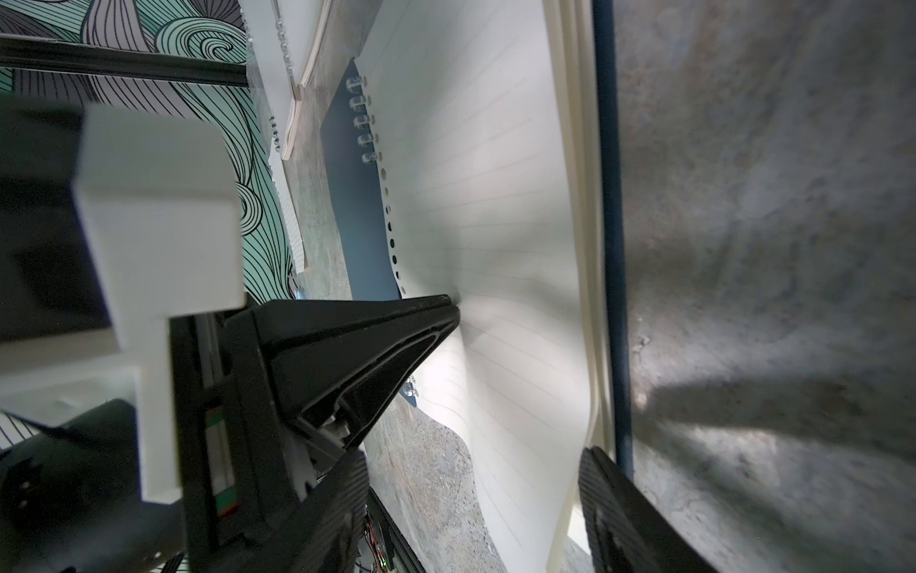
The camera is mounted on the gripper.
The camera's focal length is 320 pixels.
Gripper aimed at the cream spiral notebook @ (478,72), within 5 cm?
no
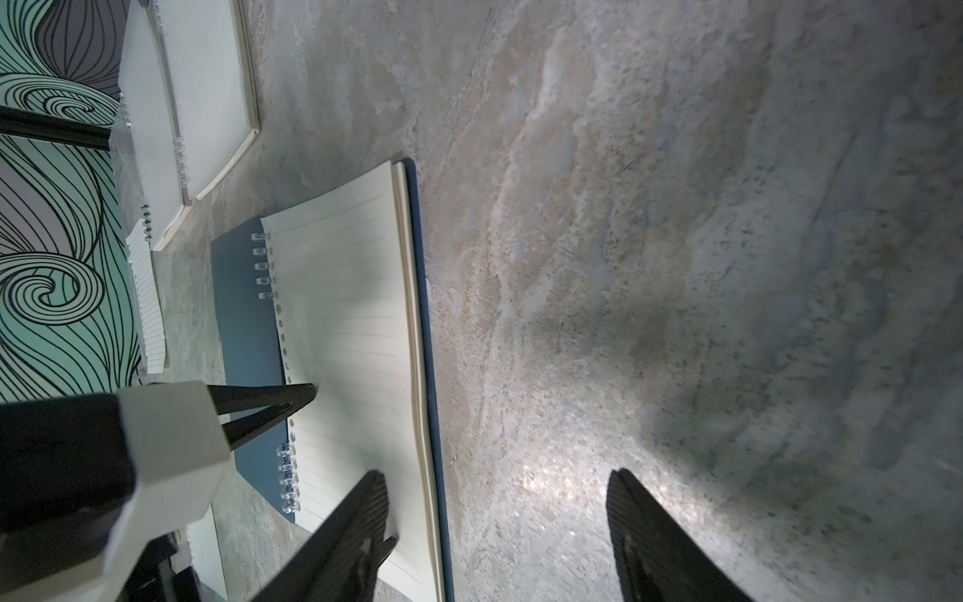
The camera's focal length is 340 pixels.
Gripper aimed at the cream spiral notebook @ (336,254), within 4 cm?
no
